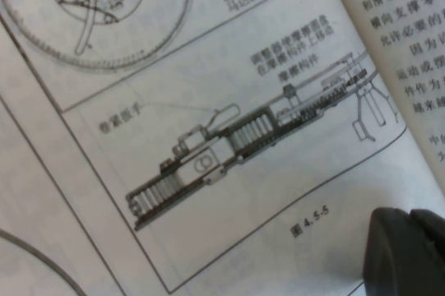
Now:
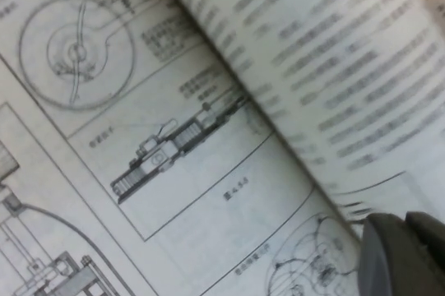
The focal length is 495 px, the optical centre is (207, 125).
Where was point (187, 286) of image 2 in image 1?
out of view
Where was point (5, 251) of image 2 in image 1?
out of view
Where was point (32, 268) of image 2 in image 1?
out of view
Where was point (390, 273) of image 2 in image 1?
on the gripper
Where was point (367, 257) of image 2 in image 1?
on the gripper
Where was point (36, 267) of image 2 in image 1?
out of view
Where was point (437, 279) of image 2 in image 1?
on the gripper
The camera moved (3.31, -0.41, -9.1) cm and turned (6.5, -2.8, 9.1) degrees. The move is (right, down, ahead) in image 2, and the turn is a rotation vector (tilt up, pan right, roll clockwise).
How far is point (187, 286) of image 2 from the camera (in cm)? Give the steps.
Match in image 1: out of view, so can't triangulate
Depth ≈ 18.2 cm
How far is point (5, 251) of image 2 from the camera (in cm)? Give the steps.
Match in image 1: out of view, so can't triangulate
Depth ≈ 17.8 cm
